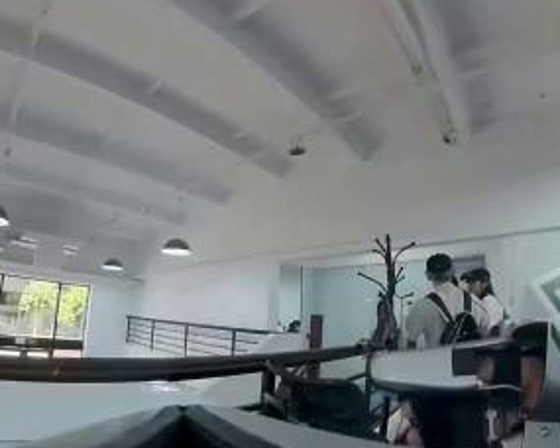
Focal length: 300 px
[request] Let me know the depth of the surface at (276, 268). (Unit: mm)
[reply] 5180
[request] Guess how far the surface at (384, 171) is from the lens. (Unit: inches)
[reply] 182.9
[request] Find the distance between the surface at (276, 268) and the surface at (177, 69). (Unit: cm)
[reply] 342.5
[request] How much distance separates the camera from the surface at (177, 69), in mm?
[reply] 3137
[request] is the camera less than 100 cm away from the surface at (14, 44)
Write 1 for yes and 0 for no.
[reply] 0
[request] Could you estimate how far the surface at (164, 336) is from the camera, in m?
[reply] 5.339
